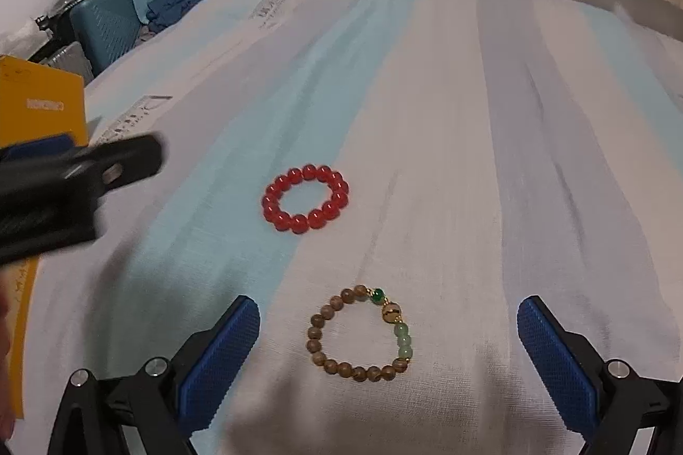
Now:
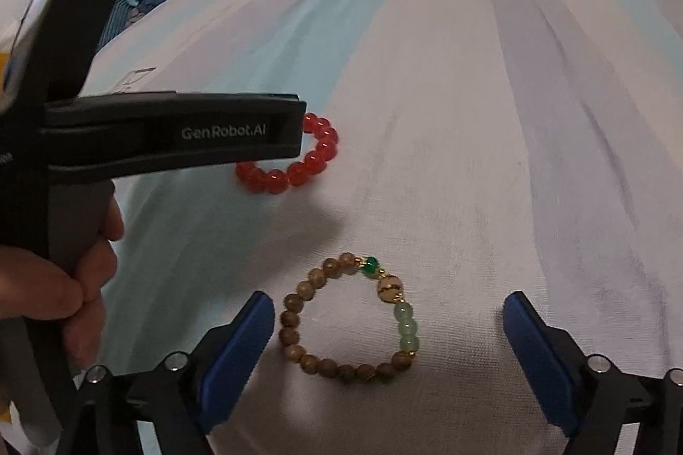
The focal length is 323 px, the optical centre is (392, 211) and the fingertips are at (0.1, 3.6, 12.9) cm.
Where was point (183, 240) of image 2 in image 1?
[219, 268]
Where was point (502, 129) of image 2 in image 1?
[482, 187]
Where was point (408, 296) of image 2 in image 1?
[405, 319]
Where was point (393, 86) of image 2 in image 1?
[394, 143]
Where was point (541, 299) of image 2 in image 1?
[504, 324]
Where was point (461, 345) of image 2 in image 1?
[444, 355]
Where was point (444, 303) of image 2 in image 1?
[432, 325]
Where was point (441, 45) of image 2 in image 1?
[437, 103]
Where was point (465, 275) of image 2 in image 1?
[448, 305]
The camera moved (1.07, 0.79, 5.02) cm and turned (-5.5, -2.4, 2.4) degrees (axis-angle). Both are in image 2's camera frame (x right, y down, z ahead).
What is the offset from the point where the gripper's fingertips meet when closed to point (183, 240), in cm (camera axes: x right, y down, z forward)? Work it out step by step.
In image 1: (219, 268)
Lens distortion: too large to triangulate
Depth by eye ≈ 16.4 cm
Right of the camera ≈ -12.5 cm
Down from the camera ≈ 1.8 cm
From the fingertips = (right, down, depth) - fingertips = (-12.5, 1.8, 16.4) - (0.1, 3.6, 12.9) = (-12.6, -1.8, 3.5) cm
Would the fingertips close on that exact spot? no
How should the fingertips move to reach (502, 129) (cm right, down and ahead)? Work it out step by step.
In image 1: (482, 187)
Lens distortion: too large to triangulate
Depth by eye ≈ 20.6 cm
Right of the camera ≈ 7.5 cm
Down from the camera ≈ -5.6 cm
From the fingertips = (right, down, depth) - fingertips = (7.5, -5.6, 20.6) - (0.1, 3.6, 12.9) = (7.4, -9.2, 7.7) cm
Would the fingertips close on that exact spot? no
